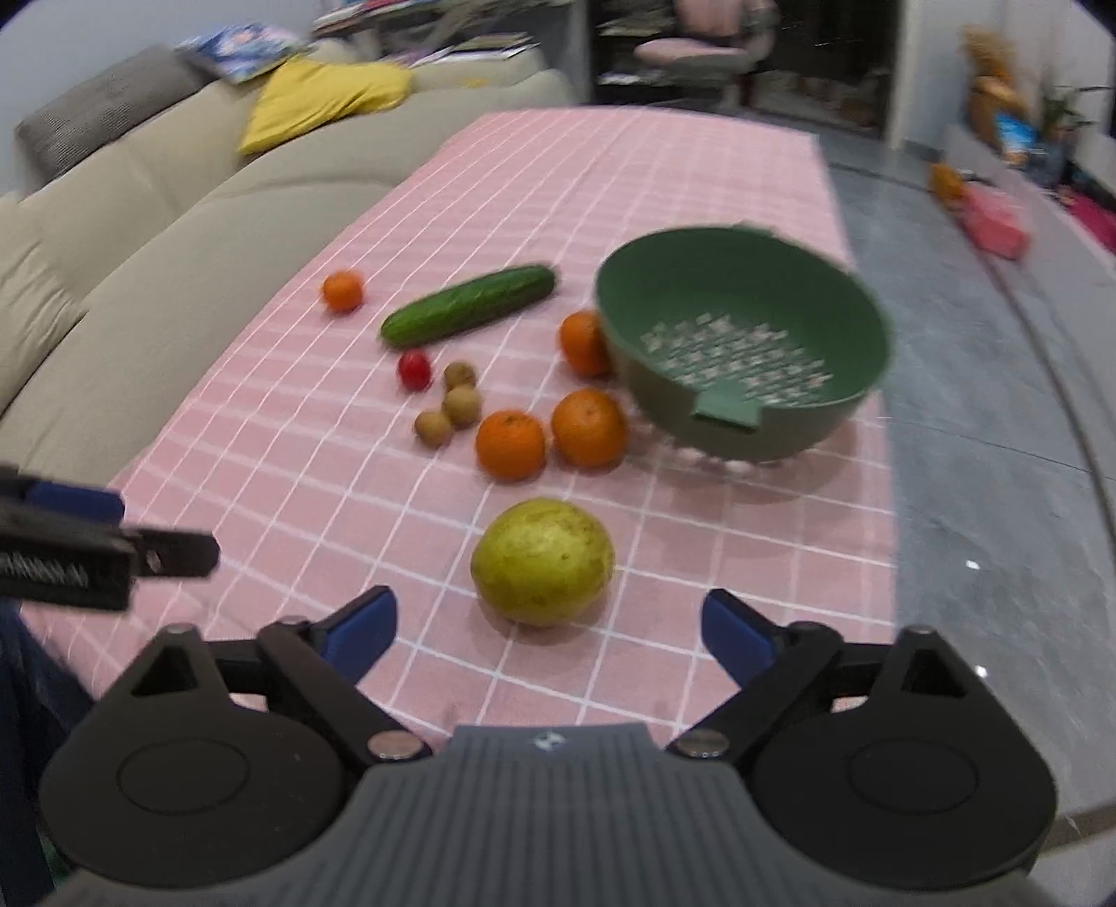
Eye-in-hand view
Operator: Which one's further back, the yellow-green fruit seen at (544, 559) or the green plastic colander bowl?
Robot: The green plastic colander bowl.
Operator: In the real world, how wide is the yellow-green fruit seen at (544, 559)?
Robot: 60mm.
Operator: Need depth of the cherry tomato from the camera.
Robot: 382mm.
